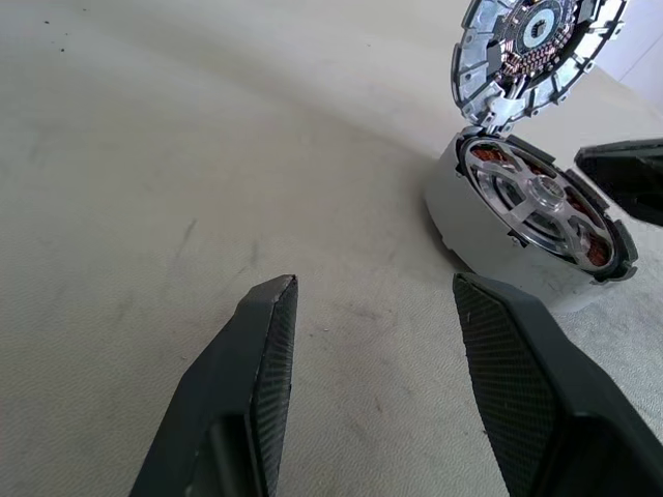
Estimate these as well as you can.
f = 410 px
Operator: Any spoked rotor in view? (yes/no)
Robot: yes
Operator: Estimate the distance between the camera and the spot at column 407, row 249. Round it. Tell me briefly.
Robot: Roughly 17 centimetres.
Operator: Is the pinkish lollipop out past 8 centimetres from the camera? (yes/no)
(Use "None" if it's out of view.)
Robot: None
